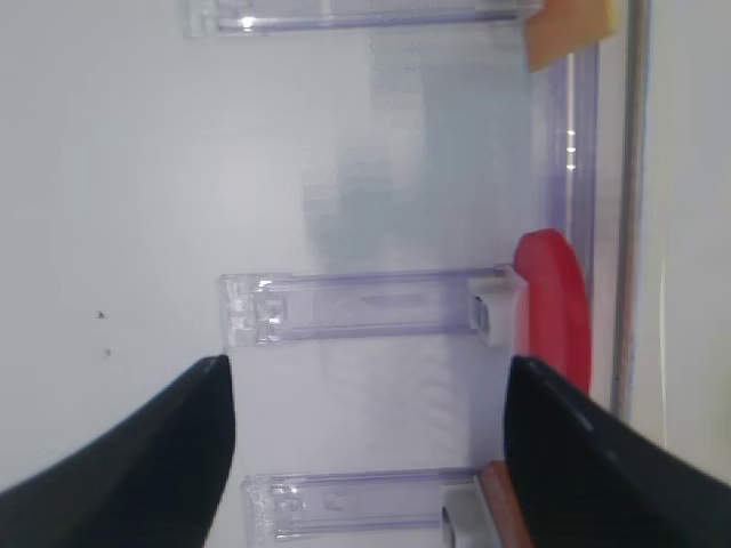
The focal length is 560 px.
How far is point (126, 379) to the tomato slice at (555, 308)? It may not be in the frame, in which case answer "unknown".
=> ~0.216 m
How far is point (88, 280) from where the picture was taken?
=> ~0.281 m
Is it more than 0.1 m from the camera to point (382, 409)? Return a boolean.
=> true
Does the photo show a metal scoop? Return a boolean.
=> false
